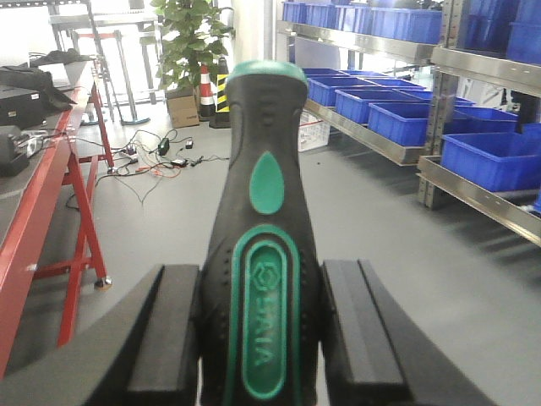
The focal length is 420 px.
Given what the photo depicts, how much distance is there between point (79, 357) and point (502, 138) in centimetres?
238.9

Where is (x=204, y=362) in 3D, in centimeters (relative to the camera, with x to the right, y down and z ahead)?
(-1.4, 4.2, 9.9)

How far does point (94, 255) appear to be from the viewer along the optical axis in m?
1.802

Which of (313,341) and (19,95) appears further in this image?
(19,95)

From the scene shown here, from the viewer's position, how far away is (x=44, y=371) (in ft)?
0.228

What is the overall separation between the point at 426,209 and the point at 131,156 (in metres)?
2.140

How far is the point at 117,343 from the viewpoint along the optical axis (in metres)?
0.077

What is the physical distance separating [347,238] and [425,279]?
42.6 cm

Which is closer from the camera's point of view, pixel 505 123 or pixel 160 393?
pixel 160 393

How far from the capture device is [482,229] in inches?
84.42

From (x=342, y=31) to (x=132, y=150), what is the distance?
180.3cm

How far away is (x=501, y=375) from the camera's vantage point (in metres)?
1.376

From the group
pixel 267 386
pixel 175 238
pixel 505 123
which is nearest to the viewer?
pixel 267 386

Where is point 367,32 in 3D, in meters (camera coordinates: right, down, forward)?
(0.584, -0.845, 2.331)

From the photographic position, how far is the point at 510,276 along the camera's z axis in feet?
5.935

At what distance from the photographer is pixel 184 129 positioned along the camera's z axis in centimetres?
377.3

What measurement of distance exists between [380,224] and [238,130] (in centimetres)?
220.9

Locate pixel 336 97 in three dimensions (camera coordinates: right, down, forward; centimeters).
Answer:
(50.4, -58.6, 281.5)

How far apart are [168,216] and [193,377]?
236.8cm

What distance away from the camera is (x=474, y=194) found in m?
1.810

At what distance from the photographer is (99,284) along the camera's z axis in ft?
6.119

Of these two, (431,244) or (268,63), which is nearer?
(268,63)

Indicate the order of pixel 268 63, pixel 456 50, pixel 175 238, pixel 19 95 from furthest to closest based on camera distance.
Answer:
1. pixel 175 238
2. pixel 456 50
3. pixel 19 95
4. pixel 268 63
